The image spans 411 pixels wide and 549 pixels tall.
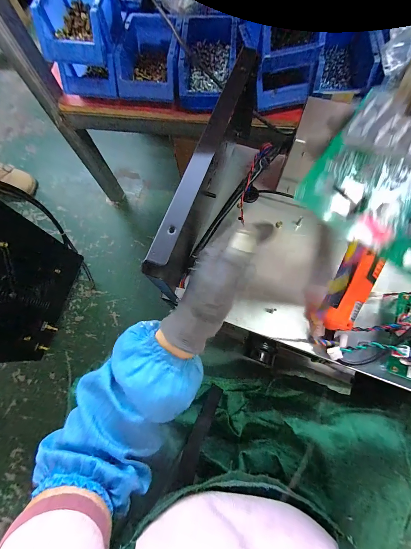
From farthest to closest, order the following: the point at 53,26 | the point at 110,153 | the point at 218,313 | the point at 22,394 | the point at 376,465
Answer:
1. the point at 110,153
2. the point at 22,394
3. the point at 53,26
4. the point at 376,465
5. the point at 218,313

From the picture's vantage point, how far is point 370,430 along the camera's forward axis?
32.0 cm

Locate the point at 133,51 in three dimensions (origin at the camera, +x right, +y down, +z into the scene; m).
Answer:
(-0.140, -0.430, 0.488)

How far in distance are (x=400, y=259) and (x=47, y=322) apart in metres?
0.722

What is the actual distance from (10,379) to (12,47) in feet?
2.497

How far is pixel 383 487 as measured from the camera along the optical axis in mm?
299

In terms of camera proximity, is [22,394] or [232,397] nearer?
[232,397]

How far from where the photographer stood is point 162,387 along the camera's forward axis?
24.7cm

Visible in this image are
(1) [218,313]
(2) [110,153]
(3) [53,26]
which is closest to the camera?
(1) [218,313]

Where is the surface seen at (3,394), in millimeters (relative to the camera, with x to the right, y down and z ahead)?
(-560, 331, 699)

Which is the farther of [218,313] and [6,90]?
[6,90]

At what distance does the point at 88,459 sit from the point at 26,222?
17.81 inches

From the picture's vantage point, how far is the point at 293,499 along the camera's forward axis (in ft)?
0.832

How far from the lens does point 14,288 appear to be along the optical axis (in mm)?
528

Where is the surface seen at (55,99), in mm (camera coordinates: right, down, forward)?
(-297, -347, 502)

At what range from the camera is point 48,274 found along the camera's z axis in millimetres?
603

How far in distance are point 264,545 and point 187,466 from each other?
18.3 centimetres

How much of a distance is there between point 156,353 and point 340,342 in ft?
0.751

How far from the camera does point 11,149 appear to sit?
93.4 centimetres

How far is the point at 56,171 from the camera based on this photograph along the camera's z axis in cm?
90.8

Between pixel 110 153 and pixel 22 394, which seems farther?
pixel 110 153

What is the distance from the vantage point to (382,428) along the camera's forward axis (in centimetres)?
32.2

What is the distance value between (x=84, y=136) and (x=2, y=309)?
1.447 ft
